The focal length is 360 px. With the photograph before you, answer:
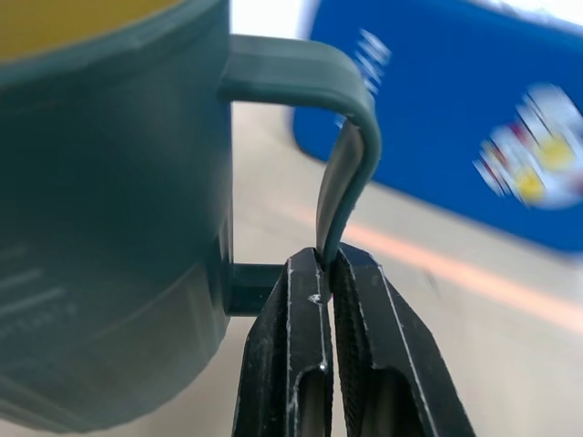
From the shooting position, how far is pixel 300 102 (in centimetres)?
6.5

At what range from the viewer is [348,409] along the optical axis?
6.8 cm

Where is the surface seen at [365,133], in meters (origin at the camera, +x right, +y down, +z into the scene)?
(0.015, -0.016, 0.068)

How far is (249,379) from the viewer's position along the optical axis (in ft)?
0.197

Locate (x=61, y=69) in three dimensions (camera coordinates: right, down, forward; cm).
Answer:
(-3.9, -2.6, 6.2)

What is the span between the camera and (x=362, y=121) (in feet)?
0.218

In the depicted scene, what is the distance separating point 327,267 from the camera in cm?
8.6

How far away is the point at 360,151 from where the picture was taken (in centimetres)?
7.0

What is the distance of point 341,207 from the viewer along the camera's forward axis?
0.256 feet

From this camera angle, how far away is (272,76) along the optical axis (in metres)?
0.065

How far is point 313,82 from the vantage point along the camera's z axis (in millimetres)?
65

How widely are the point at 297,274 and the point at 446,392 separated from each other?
34mm

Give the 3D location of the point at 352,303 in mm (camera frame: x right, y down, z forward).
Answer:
(13, 17, 70)
